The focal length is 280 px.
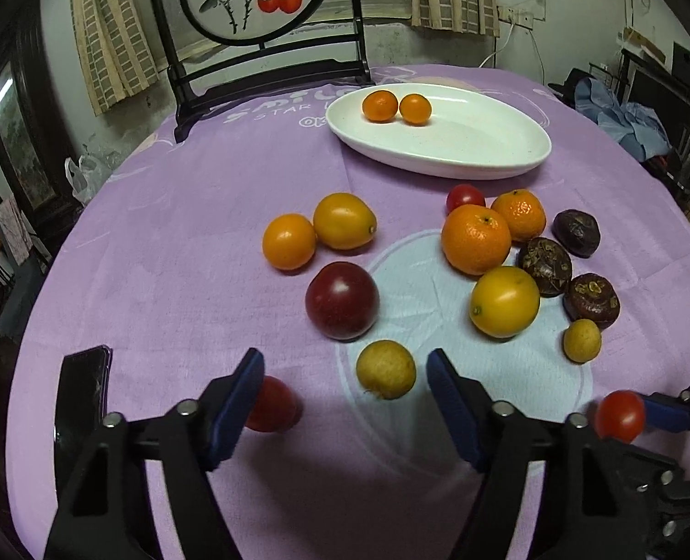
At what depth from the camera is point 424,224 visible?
196mm

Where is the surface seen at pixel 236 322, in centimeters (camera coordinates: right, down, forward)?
(-6.6, 2.6, 16.2)

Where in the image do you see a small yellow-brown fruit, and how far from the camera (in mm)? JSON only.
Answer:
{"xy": [385, 369], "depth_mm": 118}

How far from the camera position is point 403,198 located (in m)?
0.215

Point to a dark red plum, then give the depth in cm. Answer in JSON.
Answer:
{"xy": [342, 300], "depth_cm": 13.2}

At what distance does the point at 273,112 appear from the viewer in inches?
13.97

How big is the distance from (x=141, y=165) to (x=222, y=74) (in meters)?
0.809

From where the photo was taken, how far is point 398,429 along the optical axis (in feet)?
0.388

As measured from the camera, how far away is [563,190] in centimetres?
21.3

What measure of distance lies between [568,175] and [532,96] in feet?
0.921

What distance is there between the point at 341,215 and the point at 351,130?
169mm

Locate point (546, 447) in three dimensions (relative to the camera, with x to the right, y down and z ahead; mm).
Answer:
(59, 49, 55)

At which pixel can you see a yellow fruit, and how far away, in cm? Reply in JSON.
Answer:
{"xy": [504, 301], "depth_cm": 12.0}

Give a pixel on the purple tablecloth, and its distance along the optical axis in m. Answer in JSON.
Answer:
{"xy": [184, 262], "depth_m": 0.196}

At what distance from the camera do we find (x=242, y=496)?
101mm

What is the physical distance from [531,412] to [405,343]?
82mm

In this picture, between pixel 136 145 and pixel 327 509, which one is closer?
pixel 327 509

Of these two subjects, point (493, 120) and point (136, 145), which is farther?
point (136, 145)

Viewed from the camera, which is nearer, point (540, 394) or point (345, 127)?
point (540, 394)

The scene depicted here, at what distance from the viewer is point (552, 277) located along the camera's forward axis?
5.51 inches

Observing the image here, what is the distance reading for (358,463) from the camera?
0.361 ft
